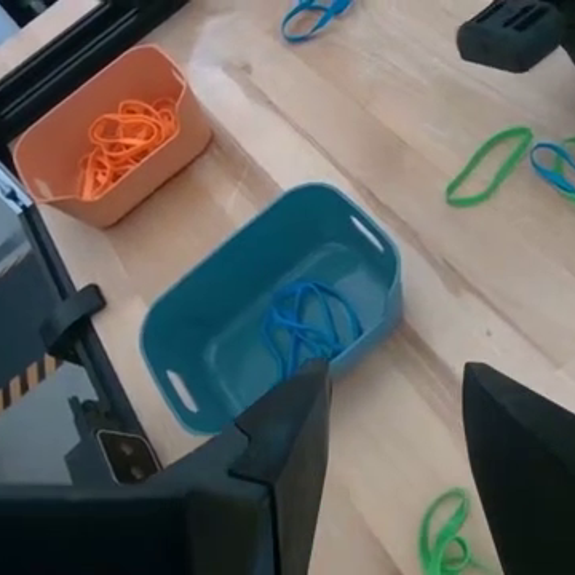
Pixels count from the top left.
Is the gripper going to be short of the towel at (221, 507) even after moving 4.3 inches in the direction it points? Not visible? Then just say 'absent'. absent
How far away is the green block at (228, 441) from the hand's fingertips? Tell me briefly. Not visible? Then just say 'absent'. absent
How far the fingers are from the blue basket at (272, 304)? Tell me briefly. Not visible? Then just say 'absent'. The blue basket at (272, 304) is 10.1 inches away.
Give a pixel on the orange basket, and its distance along the optical axis in inches. Not visible? Then just say 'absent'. (112, 128), 17.9 inches
